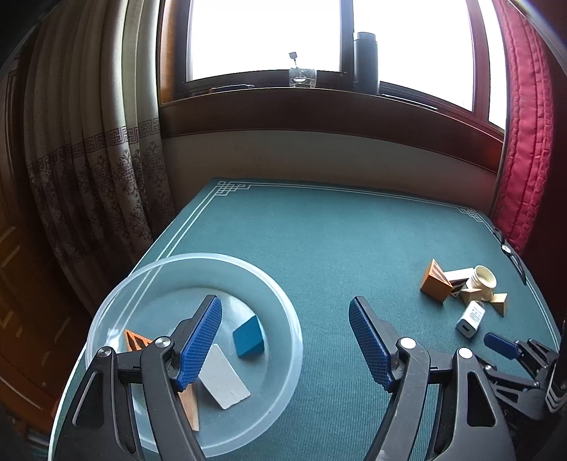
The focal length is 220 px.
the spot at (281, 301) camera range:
205 millimetres.
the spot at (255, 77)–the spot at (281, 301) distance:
608 millimetres.
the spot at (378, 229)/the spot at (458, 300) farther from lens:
The spot at (378, 229).
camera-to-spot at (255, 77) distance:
498 millimetres.
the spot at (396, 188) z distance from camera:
527 millimetres.
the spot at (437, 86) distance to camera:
444 millimetres.
